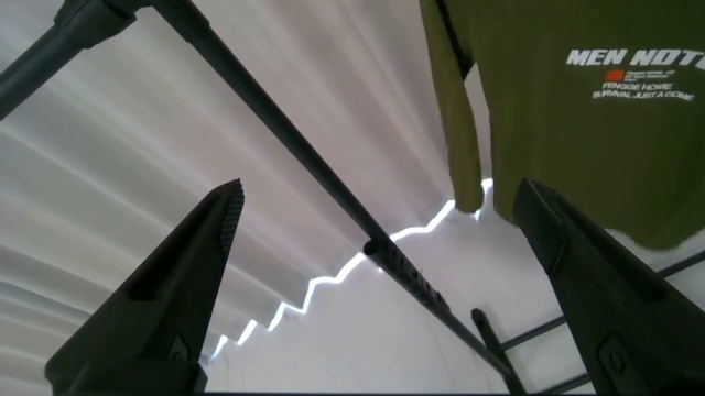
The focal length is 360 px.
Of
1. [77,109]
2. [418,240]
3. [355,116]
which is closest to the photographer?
[77,109]

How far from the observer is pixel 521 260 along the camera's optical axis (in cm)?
110.3

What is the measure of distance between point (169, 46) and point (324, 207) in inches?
24.80

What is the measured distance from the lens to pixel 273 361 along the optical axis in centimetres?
137.9

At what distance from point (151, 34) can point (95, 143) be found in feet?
1.070

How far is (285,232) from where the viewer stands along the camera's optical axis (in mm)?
1241

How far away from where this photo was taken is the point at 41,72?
13.30 inches

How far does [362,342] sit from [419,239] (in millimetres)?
424

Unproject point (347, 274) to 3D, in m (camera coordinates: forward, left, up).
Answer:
(1.431, 0.005, -0.301)

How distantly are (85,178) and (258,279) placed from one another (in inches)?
24.80

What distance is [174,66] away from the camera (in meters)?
0.816

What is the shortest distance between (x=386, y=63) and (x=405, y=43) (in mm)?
69

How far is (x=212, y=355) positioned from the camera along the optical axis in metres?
1.562

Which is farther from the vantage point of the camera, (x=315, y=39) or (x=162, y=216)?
(x=162, y=216)

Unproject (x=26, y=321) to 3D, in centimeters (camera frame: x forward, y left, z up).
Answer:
(119.1, 108.3, -41.4)

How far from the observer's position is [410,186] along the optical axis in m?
1.233

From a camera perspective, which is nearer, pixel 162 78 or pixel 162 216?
pixel 162 78

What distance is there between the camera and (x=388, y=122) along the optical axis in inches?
41.73

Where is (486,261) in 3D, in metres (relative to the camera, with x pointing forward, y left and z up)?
(1.164, -0.449, -0.203)

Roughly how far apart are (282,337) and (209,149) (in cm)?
83.4

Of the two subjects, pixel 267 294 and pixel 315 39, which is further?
pixel 267 294

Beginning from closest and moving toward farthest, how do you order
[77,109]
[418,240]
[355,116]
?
[77,109]
[355,116]
[418,240]

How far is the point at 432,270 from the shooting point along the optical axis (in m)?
1.249
